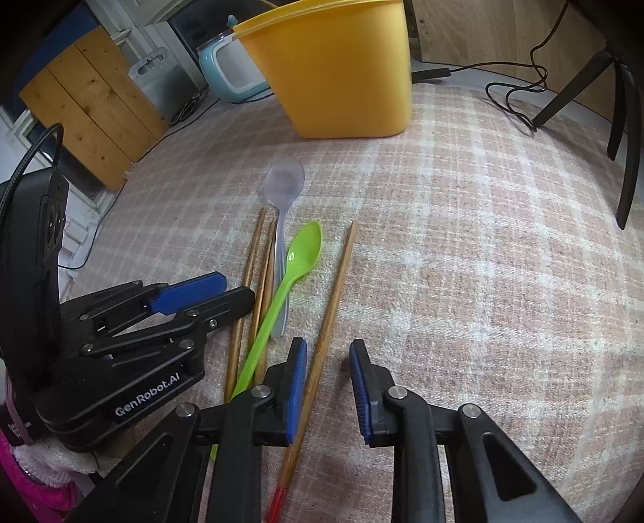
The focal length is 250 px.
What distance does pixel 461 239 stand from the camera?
0.142 meters

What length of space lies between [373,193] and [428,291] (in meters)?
0.085

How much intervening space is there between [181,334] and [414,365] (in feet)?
0.392

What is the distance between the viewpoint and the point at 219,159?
0.270 m

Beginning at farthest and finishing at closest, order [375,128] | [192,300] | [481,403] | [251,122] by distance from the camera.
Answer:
1. [251,122]
2. [375,128]
3. [192,300]
4. [481,403]

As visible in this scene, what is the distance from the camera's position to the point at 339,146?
0.211 m

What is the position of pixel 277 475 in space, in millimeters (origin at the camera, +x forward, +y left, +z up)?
(113, 28, -118)

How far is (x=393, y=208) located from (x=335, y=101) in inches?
4.32

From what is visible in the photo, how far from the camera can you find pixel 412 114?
0.207 m

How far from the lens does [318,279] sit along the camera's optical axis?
0.160m

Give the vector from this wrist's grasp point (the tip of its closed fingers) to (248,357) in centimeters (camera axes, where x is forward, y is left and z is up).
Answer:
(1.7, 4.9, -1.3)

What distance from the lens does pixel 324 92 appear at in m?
0.164

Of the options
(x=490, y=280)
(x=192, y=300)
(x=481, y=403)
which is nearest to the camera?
(x=481, y=403)

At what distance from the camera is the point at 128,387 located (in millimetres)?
62

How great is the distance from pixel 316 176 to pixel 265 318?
0.418ft

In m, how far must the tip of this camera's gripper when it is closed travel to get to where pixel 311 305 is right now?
0.033

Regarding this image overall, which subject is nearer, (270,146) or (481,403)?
(481,403)

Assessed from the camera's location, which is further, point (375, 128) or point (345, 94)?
point (375, 128)

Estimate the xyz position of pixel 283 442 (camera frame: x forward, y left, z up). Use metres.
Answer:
(0.064, 0.013, -0.050)

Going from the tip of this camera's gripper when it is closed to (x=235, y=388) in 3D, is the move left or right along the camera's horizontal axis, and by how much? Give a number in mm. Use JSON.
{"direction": "left", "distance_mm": 58}

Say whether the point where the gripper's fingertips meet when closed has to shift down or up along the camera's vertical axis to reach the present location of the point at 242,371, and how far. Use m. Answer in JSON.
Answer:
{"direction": "down", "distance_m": 0.021}

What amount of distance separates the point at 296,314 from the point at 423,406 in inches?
4.00

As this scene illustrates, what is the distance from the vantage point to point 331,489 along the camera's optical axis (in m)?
0.103

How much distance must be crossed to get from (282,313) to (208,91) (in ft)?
2.455

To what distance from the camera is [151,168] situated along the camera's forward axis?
0.367 m

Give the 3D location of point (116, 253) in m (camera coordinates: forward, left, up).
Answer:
(0.277, 0.317, 0.040)

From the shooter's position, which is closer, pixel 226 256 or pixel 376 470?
pixel 376 470
